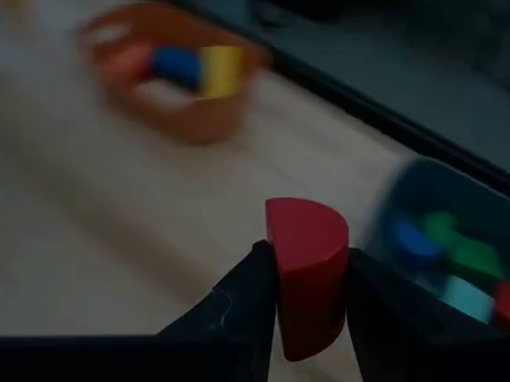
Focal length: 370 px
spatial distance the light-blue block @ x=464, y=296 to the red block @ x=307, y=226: 21.8 centimetres.
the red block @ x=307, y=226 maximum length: 4.1 centimetres.
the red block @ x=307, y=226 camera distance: 9.5 centimetres.
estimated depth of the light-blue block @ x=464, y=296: 26.1 centimetres.
